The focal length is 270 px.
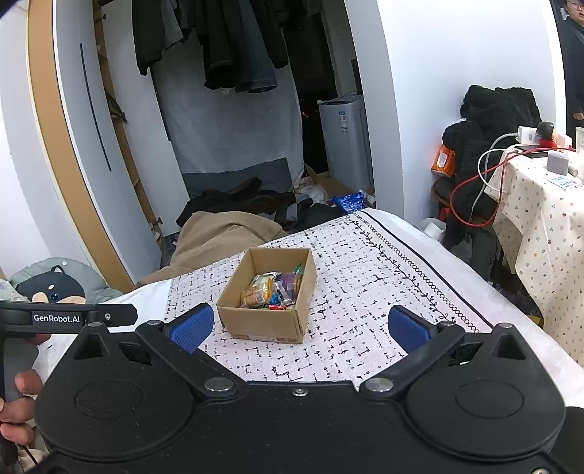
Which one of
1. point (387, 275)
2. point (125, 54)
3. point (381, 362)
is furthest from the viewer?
point (125, 54)

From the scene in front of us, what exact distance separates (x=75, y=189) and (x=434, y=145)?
1.562 m

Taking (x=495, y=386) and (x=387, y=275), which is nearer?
(x=495, y=386)

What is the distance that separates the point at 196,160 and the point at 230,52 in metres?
1.052

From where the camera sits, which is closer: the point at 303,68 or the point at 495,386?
the point at 495,386

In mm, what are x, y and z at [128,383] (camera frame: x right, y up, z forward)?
(-41, -34, 49)

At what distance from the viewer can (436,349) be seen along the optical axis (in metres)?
0.070

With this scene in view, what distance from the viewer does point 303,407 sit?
50 mm

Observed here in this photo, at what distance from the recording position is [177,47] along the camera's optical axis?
4.759 ft

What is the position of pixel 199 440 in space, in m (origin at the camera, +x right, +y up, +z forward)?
(-0.019, -0.037, 0.038)

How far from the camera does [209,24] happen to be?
1013mm

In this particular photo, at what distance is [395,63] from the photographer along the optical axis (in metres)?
0.843

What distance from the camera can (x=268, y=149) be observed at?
6.955 ft

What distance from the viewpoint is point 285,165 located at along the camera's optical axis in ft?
7.198

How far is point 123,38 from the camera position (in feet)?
4.008

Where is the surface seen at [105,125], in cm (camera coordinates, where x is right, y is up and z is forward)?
(-109.1, 64.7, 114.7)

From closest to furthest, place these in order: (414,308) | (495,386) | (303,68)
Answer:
(495,386)
(414,308)
(303,68)

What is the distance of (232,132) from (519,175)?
1.973 metres

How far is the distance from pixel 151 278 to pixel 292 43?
201.2cm

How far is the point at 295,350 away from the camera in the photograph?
0.480 metres

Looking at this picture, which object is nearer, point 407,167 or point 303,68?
point 407,167

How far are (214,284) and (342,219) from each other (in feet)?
1.412

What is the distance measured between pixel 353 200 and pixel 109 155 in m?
1.374
